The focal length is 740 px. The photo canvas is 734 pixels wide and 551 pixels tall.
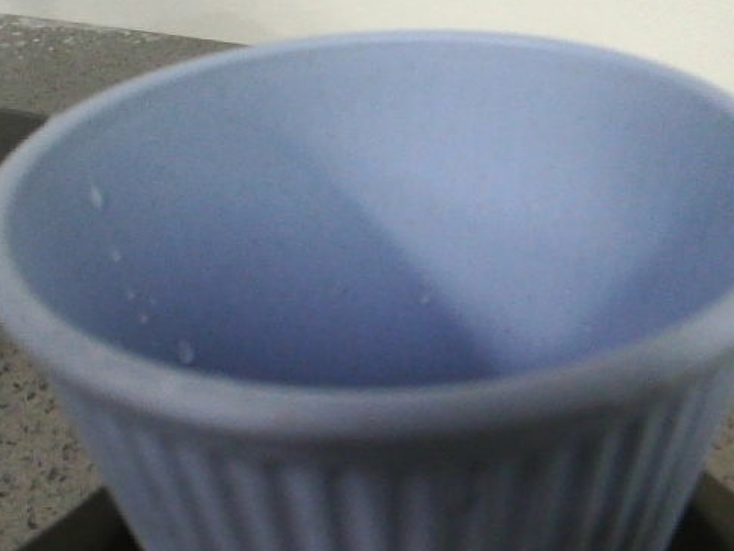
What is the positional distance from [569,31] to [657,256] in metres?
0.241

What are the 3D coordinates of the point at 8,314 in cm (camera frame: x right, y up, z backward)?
(-3.2, -0.3, -6.9)

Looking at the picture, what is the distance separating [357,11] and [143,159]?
0.255 meters

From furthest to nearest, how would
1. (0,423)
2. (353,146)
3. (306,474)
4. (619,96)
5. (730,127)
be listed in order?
(0,423)
(353,146)
(619,96)
(730,127)
(306,474)

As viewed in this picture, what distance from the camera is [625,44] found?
1.009 feet

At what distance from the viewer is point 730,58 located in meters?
0.296

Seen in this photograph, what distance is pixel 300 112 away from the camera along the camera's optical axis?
0.419 ft

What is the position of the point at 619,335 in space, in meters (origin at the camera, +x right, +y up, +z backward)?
(0.037, -0.009, -0.106)

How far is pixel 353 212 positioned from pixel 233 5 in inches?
10.27

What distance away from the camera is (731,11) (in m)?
0.285

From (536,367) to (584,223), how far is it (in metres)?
0.029

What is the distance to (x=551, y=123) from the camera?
0.388ft

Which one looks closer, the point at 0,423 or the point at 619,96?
the point at 619,96

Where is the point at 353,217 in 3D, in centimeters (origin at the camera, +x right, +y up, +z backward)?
(-0.2, 1.1, -13.8)

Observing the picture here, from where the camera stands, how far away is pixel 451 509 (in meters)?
0.060

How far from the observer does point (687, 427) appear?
0.063m

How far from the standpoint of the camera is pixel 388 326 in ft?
0.484

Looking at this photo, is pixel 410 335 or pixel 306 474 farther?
pixel 410 335

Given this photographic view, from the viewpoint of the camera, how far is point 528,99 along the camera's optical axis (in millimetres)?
120

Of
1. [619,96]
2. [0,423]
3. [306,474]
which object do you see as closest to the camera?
[306,474]

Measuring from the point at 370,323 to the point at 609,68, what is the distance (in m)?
0.066

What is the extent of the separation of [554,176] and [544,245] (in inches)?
0.49

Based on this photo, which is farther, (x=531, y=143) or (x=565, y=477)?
(x=531, y=143)
